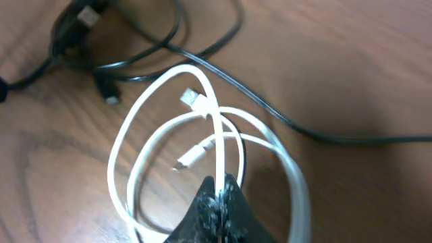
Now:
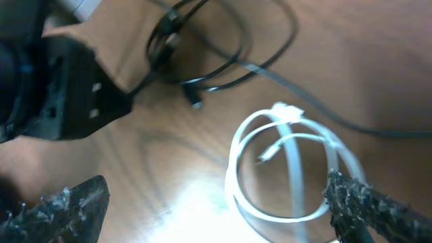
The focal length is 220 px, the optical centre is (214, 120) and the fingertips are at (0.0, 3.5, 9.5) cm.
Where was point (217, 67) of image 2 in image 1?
[140, 50]
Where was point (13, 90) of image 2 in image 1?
out of view
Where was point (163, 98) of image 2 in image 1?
[65, 90]
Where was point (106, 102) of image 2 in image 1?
out of view
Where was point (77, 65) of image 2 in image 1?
out of view
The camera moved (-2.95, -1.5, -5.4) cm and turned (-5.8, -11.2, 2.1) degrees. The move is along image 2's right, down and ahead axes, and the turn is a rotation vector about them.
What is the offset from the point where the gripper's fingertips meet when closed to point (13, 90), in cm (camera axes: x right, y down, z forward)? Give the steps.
In image 1: out of view, so can't triangulate
Depth ≈ 12.1 cm
Right of the camera ≈ -11.2 cm
Down from the camera ≈ -1.7 cm
From the fingertips = (right, down, depth) - fingertips = (-11.2, -1.7, 12.1) - (0.0, 3.5, 9.5) = (-11.2, -5.2, 2.6) cm
Would the fingertips close on that exact spot? no
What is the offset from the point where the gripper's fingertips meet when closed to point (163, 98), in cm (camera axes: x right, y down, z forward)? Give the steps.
In image 1: (65, 90)
Lens distortion: small
With the camera's turn undone = (65, 90) rotated by (5.8, 11.2, -2.1) degrees = (118, 75)
Shift in x = 118 - 163 = -45 px
Pixels from centre = 118 - 214 = -96 px
Depth = (focal length * move right - pixels from centre * move ahead) / shift = (220 * (-2.95) - (-96) * (-5.4)) / (-45) = (-649 - 518.4) / (-45) = -1167.4 / (-45) = 25.9 cm
Right of the camera = (x - centre x) * depth / focal length = (163 - 214) * 25.9 / 220 = -6.0 cm
Down from the camera = (y - centre y) * depth / focal length = (98 - 120) * 25.9 / 220 = -2.6 cm
From the fingertips = (right, down, depth) - fingertips = (-6.0, -2.6, 25.9) - (0.0, 3.5, 9.5) = (-6.0, -6.1, 16.4) cm
Would the fingertips close on that exact spot? no
